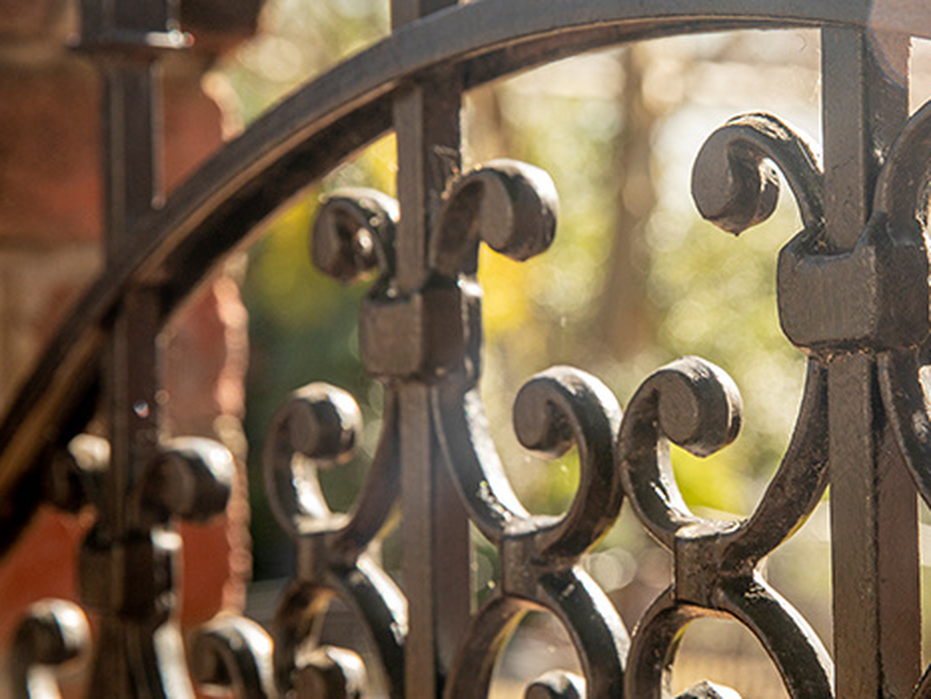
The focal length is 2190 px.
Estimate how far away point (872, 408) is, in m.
0.518
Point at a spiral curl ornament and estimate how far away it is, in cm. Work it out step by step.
Position in the image: (758, 174)
Endpoints: (696, 158), (822, 192)
Apparent size = sqrt((822 - 696)**2 + (192 - 158)**2) = 131 px
True size ~ 3.2 cm
Depth = focal length * true size / apparent size = 2190 * 3.2 / 131 = 53.5 cm
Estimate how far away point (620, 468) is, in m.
0.572
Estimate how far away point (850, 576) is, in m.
0.524
